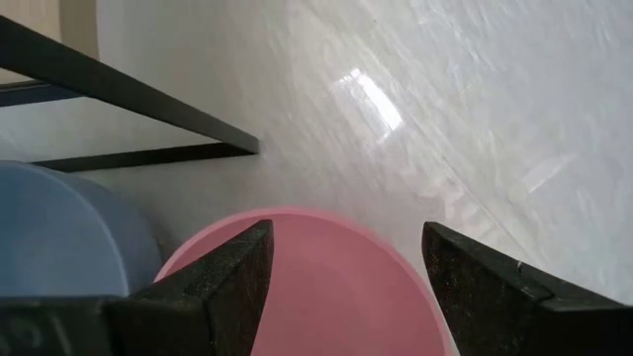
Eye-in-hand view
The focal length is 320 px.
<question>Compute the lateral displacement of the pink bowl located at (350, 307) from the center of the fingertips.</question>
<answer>0.4 in right</answer>
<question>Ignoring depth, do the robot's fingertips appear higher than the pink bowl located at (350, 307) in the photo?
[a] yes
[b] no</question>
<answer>[a]</answer>
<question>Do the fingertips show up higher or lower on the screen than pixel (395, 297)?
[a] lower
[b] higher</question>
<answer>[b]</answer>
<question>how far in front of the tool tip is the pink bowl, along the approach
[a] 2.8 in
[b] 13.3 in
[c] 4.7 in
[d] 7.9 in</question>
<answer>[a]</answer>
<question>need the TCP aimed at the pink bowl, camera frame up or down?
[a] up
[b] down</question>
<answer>[b]</answer>
